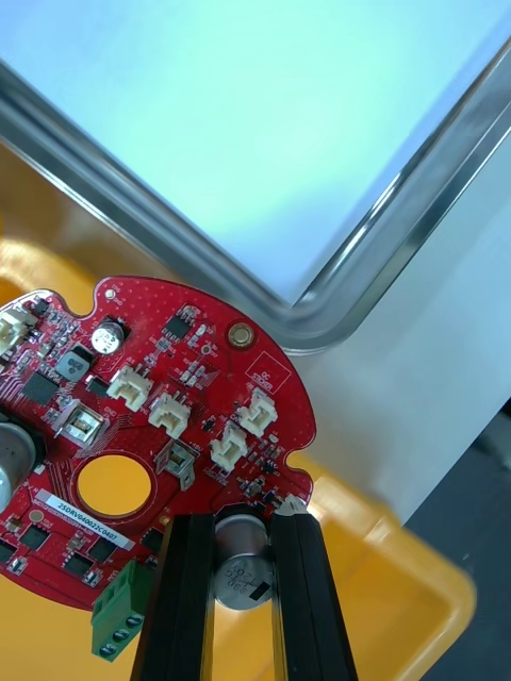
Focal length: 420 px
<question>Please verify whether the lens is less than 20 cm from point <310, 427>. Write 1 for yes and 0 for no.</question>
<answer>1</answer>
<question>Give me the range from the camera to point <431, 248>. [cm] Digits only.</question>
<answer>25.5</answer>
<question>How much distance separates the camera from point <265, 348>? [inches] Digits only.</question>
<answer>4.1</answer>
